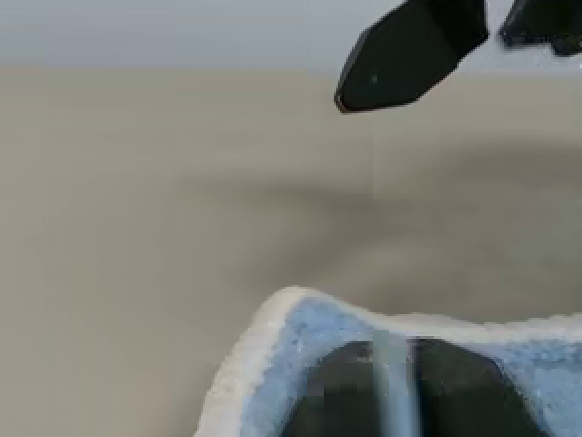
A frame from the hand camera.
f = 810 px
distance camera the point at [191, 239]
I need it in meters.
It's about 0.341 meters away.
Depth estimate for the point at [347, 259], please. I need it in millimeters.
Approximately 329 millimeters.
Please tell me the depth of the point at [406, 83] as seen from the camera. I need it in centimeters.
The point at [406, 83] sits about 25.8 centimeters away.
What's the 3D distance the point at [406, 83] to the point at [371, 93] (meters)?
approx 0.013 meters
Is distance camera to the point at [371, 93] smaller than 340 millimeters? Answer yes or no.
yes
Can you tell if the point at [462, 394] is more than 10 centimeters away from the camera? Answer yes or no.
no
